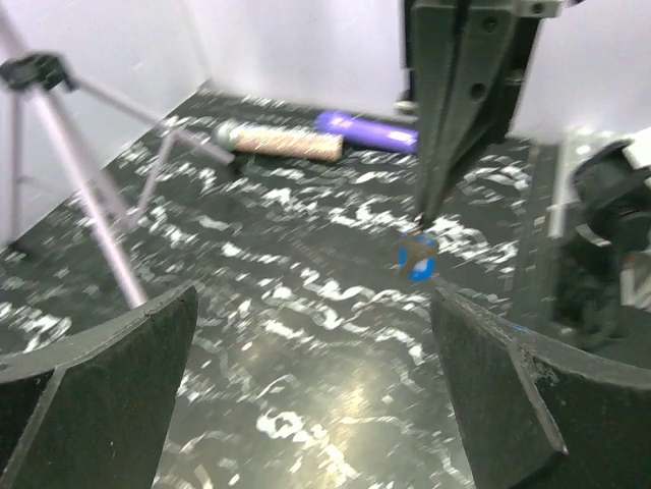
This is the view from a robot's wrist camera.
Seen from the camera, the point at (512,133) lies at a depth of 683 mm.
From the lens, the point at (515,157) is about 638 mm away.
In this photo, of the point at (327,434) and the point at (129,24), the more distant one is the point at (129,24).
Of the two, the point at (568,109) and the point at (199,474), the one nearest the camera is the point at (199,474).
The distance from the camera to the point at (264,150) is 685 mm.
From the point at (264,150) to the point at (129,24) it is 341 mm.
